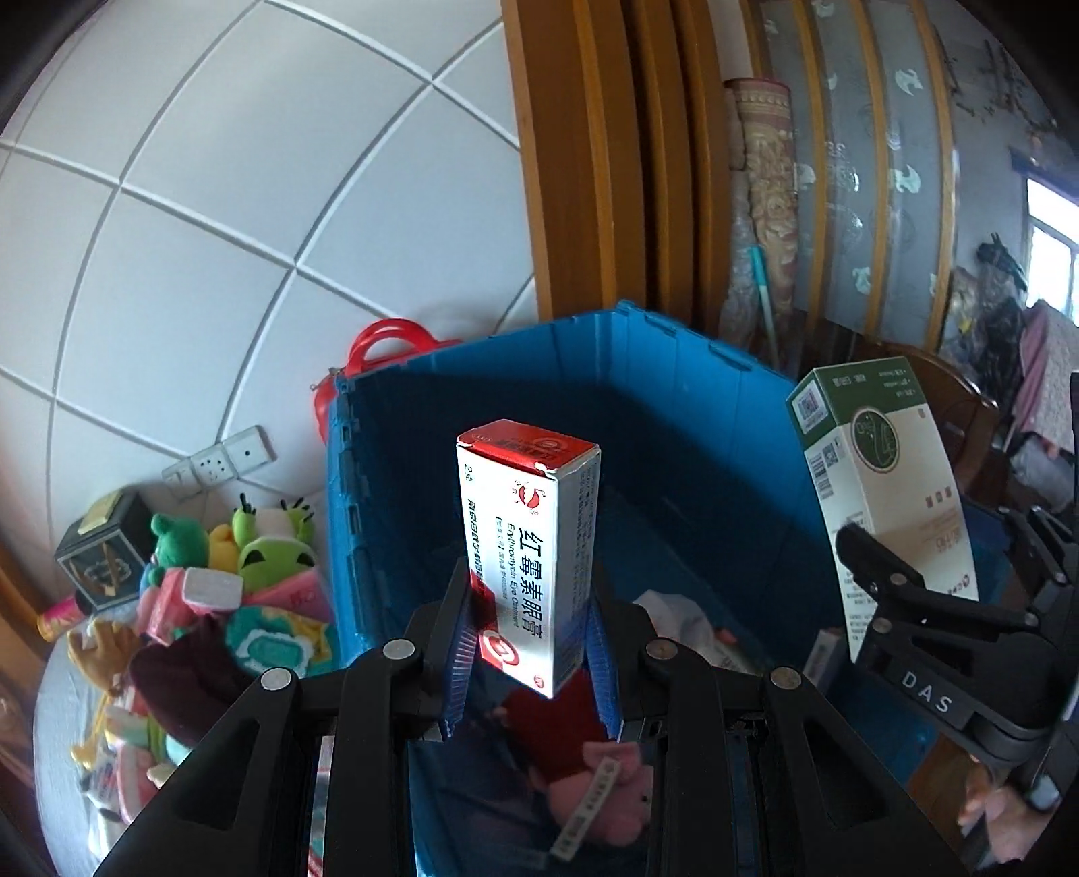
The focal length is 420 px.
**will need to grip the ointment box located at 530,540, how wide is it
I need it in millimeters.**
30 mm

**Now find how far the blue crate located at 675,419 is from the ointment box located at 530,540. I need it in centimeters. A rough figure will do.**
45 cm

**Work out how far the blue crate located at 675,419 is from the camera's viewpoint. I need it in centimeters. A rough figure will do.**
50 cm

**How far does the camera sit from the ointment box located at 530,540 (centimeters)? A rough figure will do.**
9 cm

